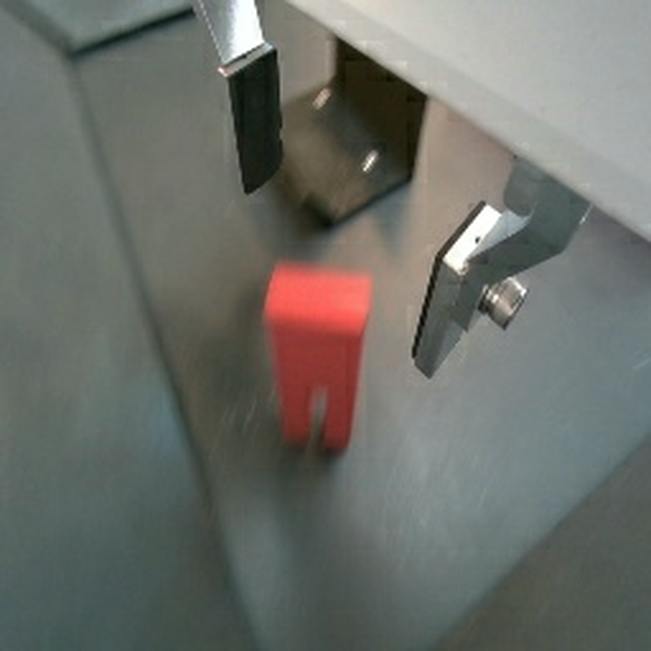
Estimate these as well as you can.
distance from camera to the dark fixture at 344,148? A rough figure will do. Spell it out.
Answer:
three hundred thirty-eight millimetres
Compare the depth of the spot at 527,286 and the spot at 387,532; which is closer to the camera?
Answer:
the spot at 387,532
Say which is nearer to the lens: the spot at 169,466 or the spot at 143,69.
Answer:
the spot at 169,466
